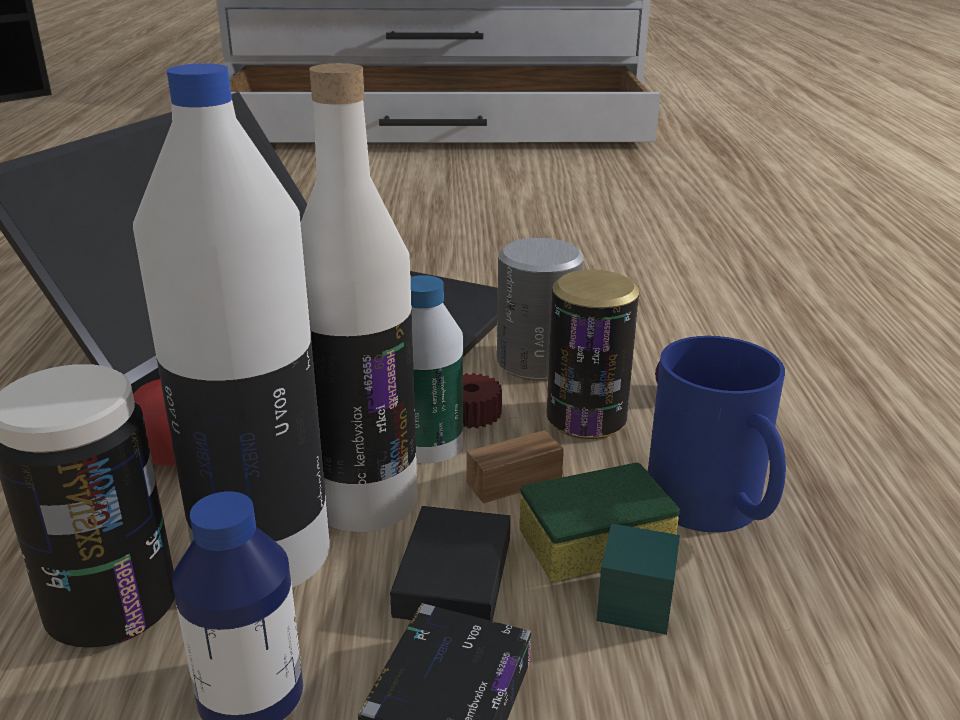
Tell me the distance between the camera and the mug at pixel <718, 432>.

around 591 mm

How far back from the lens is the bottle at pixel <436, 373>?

around 664 mm

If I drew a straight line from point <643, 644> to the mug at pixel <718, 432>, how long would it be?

around 144 mm

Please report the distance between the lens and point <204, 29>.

around 2591 mm

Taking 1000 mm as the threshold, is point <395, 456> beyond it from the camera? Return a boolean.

false

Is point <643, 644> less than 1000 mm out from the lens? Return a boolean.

true

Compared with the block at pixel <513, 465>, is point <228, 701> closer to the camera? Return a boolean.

true

